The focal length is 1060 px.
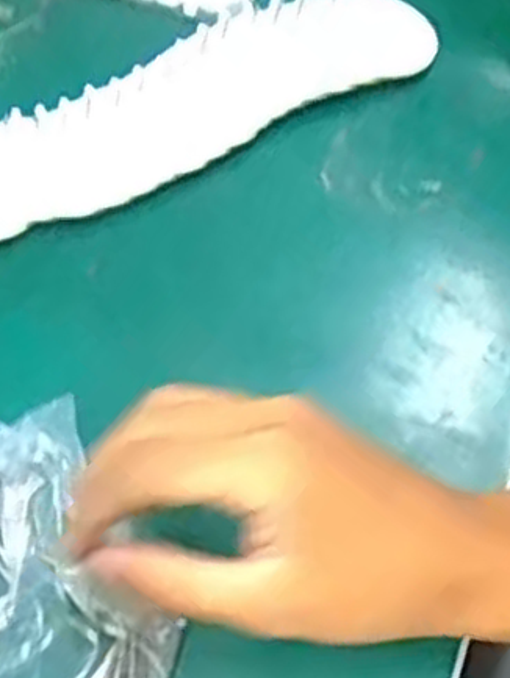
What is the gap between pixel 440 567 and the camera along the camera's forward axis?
329 mm

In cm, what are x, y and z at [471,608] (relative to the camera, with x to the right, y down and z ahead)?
(6.9, 8.6, 33.2)

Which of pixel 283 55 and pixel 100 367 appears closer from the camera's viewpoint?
pixel 100 367

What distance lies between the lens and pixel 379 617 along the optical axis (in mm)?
325

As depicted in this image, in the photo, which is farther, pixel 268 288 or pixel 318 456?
pixel 268 288

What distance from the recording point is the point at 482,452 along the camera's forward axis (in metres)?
0.42

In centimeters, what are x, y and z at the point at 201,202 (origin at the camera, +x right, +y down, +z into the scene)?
(-2.5, -6.2, 48.8)

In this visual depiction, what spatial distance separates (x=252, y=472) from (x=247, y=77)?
9.93 inches

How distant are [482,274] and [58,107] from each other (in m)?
0.20

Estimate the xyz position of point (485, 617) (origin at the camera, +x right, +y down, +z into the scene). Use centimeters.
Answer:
(7.3, 8.9, 33.3)

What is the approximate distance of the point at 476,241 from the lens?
477 mm

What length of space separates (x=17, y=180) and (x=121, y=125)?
0.175 feet

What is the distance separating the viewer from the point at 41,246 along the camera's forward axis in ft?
1.57

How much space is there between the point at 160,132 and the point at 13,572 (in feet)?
0.70

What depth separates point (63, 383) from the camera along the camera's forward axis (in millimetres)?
450

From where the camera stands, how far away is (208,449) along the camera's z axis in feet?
1.05

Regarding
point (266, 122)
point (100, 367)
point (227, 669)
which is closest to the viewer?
point (227, 669)

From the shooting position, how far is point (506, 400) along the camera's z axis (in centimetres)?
43.2

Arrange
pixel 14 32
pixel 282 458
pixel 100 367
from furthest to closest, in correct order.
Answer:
pixel 14 32, pixel 100 367, pixel 282 458

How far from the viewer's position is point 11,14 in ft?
1.87

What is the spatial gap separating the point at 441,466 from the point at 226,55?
222mm

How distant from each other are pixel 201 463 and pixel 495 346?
0.18 meters

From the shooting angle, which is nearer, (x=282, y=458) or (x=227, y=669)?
(x=282, y=458)
